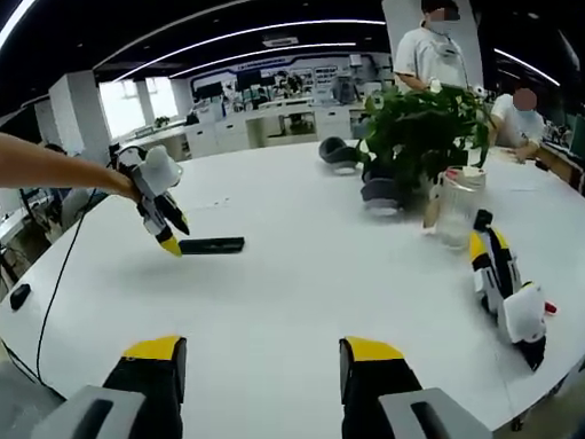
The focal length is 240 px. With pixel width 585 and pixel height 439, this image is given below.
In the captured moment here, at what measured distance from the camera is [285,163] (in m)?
0.88

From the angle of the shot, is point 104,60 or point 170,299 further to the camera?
point 104,60

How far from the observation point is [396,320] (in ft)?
0.93

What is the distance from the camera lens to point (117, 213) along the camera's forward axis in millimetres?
708

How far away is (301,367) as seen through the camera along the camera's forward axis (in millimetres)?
245

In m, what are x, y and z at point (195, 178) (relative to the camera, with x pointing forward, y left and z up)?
(0.883, 0.377, 0.165)

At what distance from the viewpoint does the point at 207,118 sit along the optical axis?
2.85 m

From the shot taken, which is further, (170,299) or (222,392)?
(170,299)

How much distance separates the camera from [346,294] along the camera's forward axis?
1.104 feet

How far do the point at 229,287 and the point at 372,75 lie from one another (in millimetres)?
6845

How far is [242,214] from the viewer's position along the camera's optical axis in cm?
57.9

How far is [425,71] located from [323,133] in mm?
1689

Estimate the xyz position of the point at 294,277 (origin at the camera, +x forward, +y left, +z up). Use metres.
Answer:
(0.377, -0.005, -0.092)

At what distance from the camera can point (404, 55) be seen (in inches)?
42.15

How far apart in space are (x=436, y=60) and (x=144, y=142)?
3536mm

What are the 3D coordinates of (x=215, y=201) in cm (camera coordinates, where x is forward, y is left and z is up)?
(66.5, 21.8, 5.4)

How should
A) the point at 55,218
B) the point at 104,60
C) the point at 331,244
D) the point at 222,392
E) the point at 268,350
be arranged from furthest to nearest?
the point at 104,60 → the point at 55,218 → the point at 331,244 → the point at 268,350 → the point at 222,392

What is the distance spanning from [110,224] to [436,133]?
96.5 centimetres

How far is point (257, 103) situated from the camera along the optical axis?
16.567 ft

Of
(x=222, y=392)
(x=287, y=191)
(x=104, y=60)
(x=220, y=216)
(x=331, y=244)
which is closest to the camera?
(x=222, y=392)

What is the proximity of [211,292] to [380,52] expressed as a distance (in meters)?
7.25

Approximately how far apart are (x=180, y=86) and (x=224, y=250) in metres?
6.68

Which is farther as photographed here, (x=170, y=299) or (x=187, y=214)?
(x=187, y=214)
